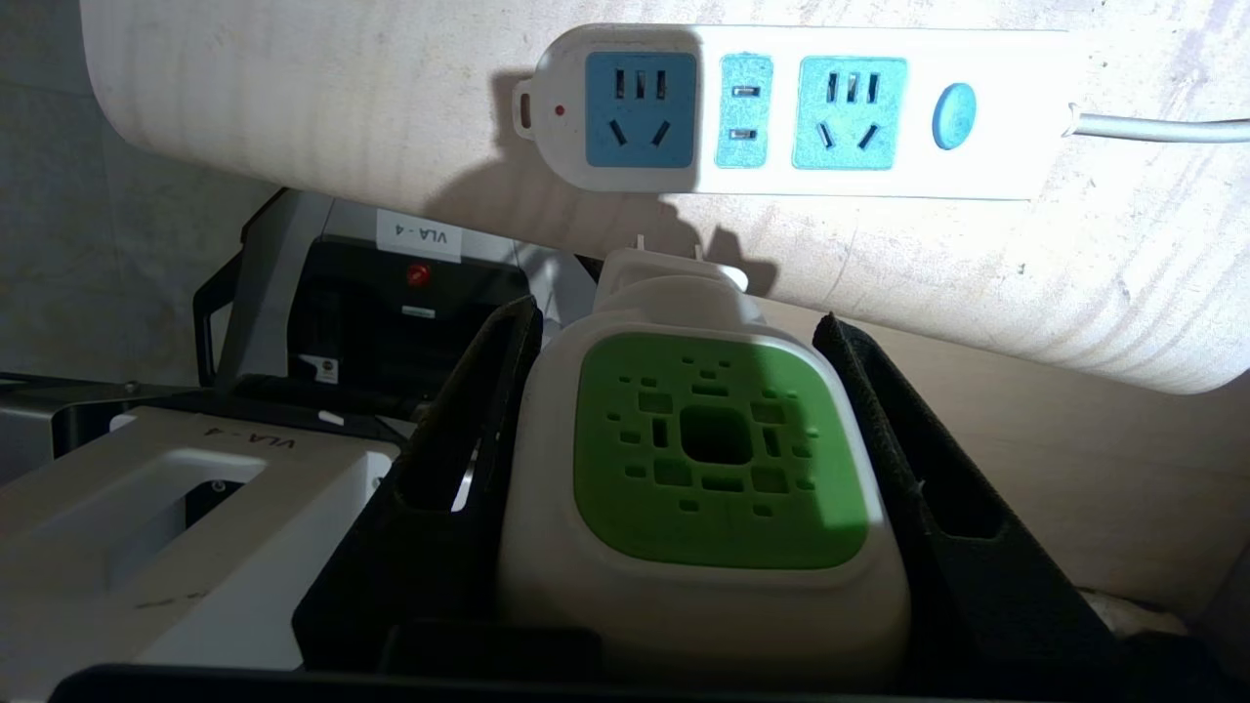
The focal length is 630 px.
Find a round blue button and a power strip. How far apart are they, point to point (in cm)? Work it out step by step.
Round blue button: pixel (957, 103), depth ≈ 19.2 cm
Power strip: pixel (666, 108), depth ≈ 19.1 cm
Offset across the image ≈ 8.9 cm
Depth offset = 19.2 - 19.1 = 0.1 cm
Distance = √(offset across the image² + depth offset²) = √(8.9² + 0.1²) = 8.9 cm
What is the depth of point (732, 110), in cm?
19.2
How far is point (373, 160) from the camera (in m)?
0.229
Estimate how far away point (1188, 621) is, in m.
1.211
